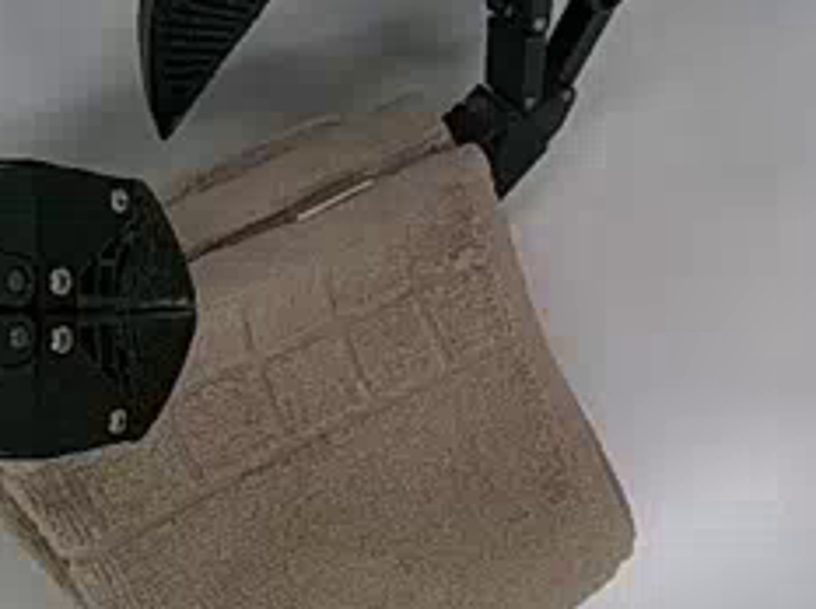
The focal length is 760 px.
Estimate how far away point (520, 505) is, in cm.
27.8
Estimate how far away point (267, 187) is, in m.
0.242
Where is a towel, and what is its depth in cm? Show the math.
Location: (358, 516)
Opposite edges: (67, 590), (527, 303)
Span in pixels = √((527 - 67)² + (590 - 303)²) = 542 px
Physical span ≈ 17.2 cm
Distance from the camera = focal length × physical span / span in pixels = 760 × 17.2 / 542 = 24.1 cm
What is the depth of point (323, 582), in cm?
25.0
